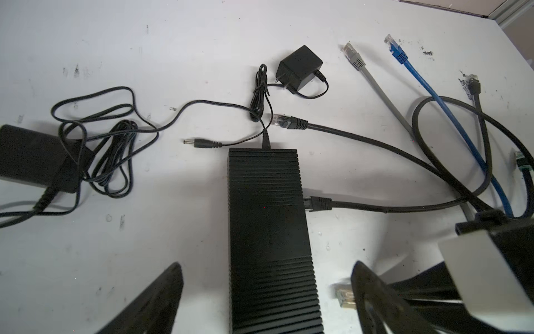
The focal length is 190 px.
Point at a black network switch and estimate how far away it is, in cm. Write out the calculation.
Position in the image: (268, 202)
Opposite edges: (229, 242), (309, 240)
Apparent span = √((309 − 229)² + (242 − 240)²) = 80 px
Physical span ≈ 6.5 cm
Depth = focal length × physical span / apparent span = 190 × 6.5 / 80 = 15.4 cm
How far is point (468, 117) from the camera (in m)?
0.316
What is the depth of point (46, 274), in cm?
13.1
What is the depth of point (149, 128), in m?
0.184
